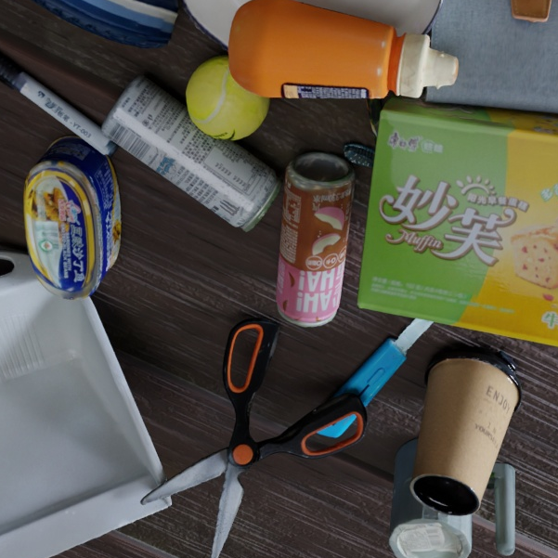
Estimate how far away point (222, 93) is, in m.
0.628
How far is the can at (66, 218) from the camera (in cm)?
76.0
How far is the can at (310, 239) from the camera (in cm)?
72.6
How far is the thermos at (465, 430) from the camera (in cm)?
77.0
